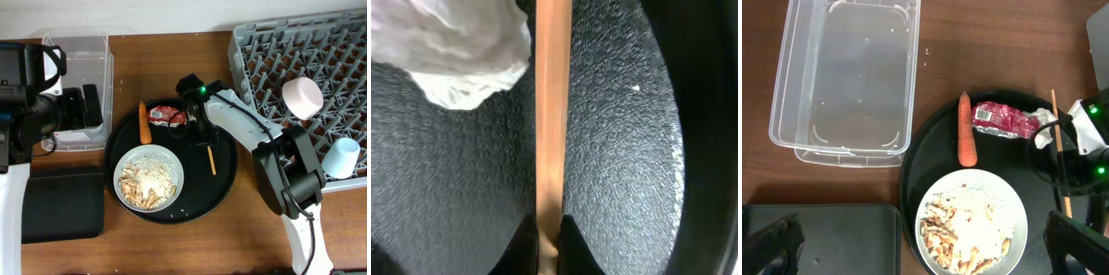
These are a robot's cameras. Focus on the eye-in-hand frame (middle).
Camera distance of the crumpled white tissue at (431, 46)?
about 7.1 cm
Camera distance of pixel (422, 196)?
about 9.9 cm
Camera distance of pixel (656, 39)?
about 7.7 cm
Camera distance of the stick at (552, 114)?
about 7.7 cm
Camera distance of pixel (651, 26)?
about 7.6 cm
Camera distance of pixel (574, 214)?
about 10.5 cm
